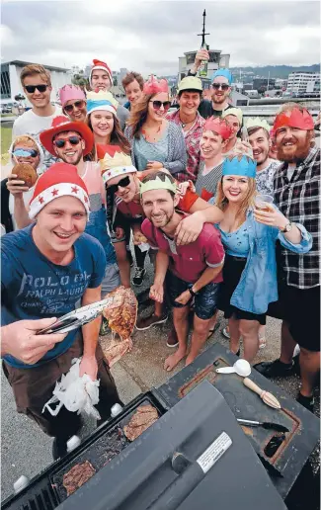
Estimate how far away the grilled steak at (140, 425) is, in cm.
131.8
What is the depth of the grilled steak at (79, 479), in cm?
114.0
